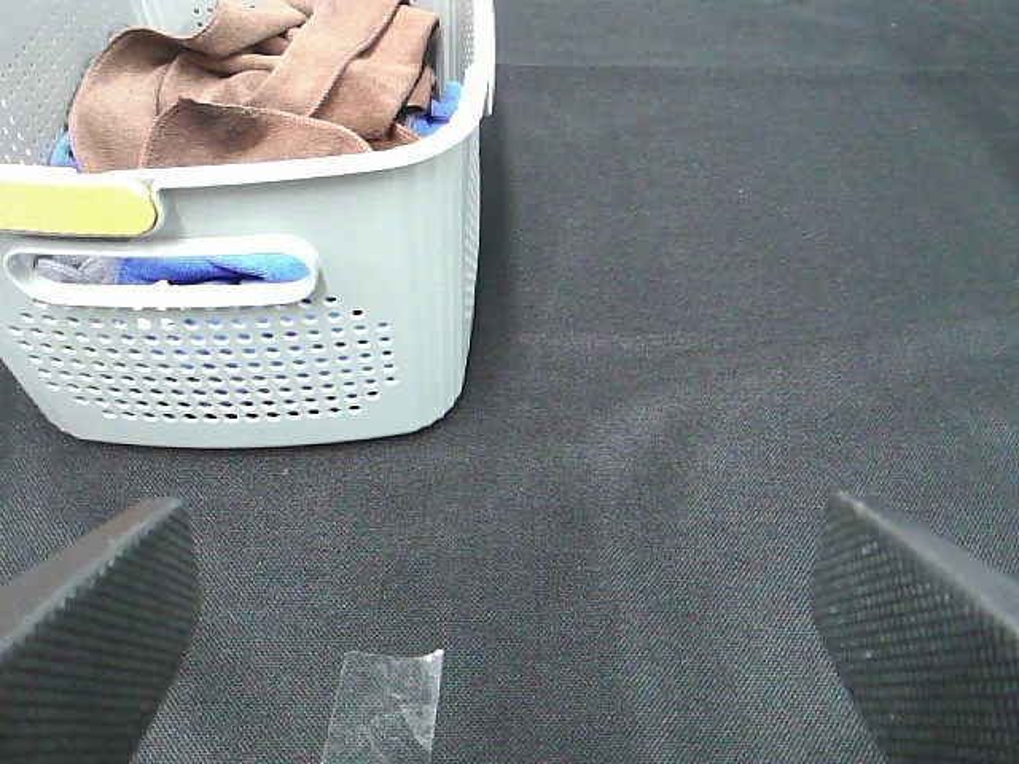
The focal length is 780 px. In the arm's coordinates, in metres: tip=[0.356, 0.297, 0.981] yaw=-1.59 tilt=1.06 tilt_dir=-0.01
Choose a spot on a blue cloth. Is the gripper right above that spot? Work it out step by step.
Blue cloth: pixel (239, 265)
Going straight down, the gripper lands: below the image
Gap right in the image ≈ -0.114 m
Gap up in the image ≈ 0.190 m
Image right, in the arm's axes = (cos(yaw), sin(yaw)) = (cos(-1.59), sin(-1.59)) = (-0.019, -1.000)
Image up, in the arm's axes = (-sin(yaw), cos(yaw)) = (1.000, -0.019)
Move = gap right · image right + gap up · image up = -0.114 · (-0.019, -1.000) + 0.190 · (1.000, -0.019) = (0.192, 0.110) m
Goal = tip + move = (0.356, 0.297) + (0.192, 0.110) = (0.548, 0.407) m
Distance to move = √(0.192² + 0.110²) = 0.221 m
Lined up (within 0.02 m)? 0.221 ≥ 0.02, so no
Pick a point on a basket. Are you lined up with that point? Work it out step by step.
Basket: pixel (320, 320)
Going straight down, the gripper lands: below the image
Gap right in the image ≈ -0.081 m
Gap up in the image ≈ 0.178 m
Image right, in the arm's axes = (cos(yaw), sin(yaw)) = (cos(-1.59), sin(-1.59)) = (-0.019, -1.000)
Image up, in the arm's axes = (-sin(yaw), cos(yaw)) = (1.000, -0.019)
Move = gap right · image right + gap up · image up = -0.081 · (-0.019, -1.000) + 0.178 · (1.000, -0.019) = (0.180, 0.078) m
Goal = tip + move = (0.356, 0.297) + (0.180, 0.078) = (0.536, 0.375) m
Distance to move = √(0.180² + 0.078²) = 0.196 m
Lined up (within 0.02 m)? 0.196 ≥ 0.02, so no
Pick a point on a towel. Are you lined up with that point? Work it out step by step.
Towel: pixel (255, 80)
Going straight down, the gripper lands: below the image
Gap right in the image ≈ -0.156 m
Gap up in the image ≈ 0.390 m
Image right, in the arm's axes = (cos(yaw), sin(yaw)) = (cos(-1.59), sin(-1.59)) = (-0.019, -1.000)
Image up, in the arm's axes = (-sin(yaw), cos(yaw)) = (1.000, -0.019)
Move = gap right · image right + gap up · image up = -0.156 · (-0.019, -1.000) + 0.390 · (1.000, -0.019) = (0.393, 0.149) m
Goal = tip + move = (0.356, 0.297) + (0.393, 0.149) = (0.749, 0.446) m
Distance to move = √(0.393² + 0.149²) = 0.420 m
Lined up (within 0.02 m)? 0.420 ≥ 0.02, so no
